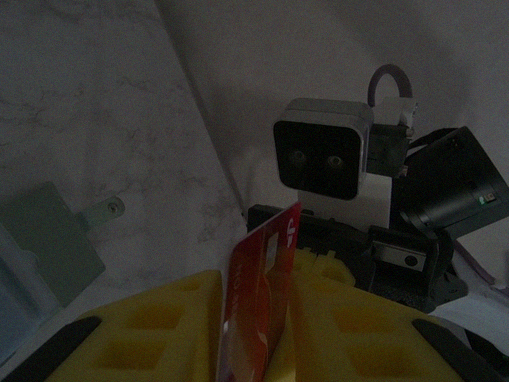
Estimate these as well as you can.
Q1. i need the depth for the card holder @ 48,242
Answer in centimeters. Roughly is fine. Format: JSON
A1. {"answer_cm": 27}

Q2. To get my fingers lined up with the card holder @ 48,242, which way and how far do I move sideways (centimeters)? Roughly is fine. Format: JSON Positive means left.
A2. {"left_cm": 19}

